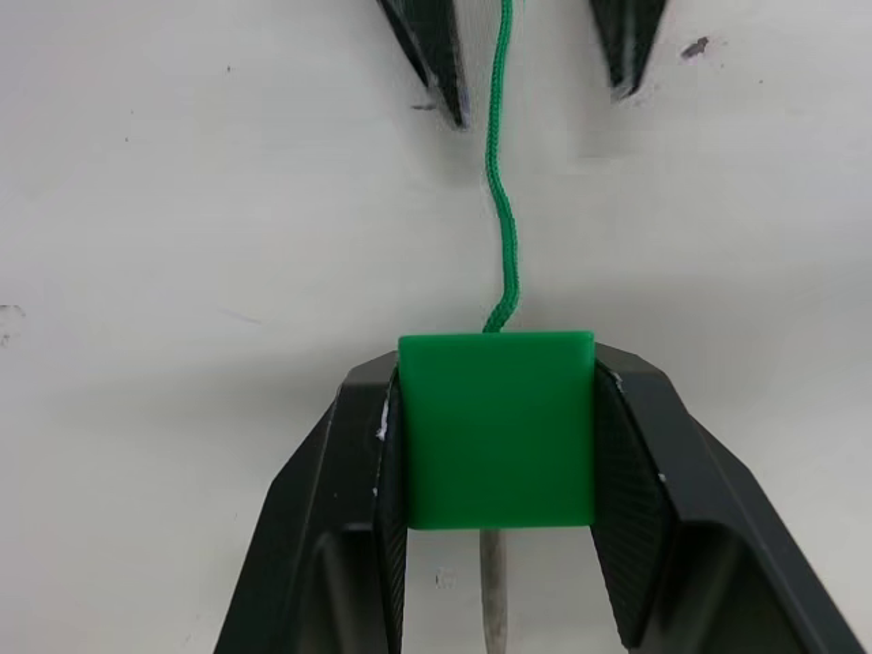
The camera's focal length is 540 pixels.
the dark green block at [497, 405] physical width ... 0.027 m
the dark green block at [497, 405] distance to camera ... 0.078 m
